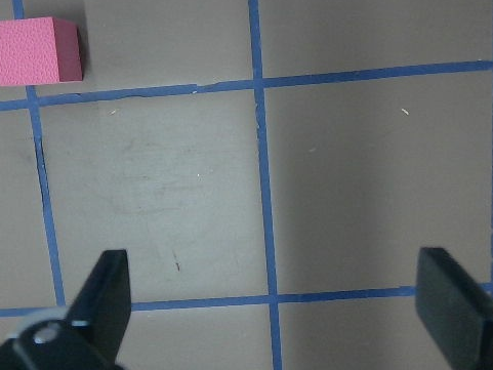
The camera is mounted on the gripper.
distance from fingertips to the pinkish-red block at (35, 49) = 0.367 m
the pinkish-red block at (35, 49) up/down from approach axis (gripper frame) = up 0.061 m
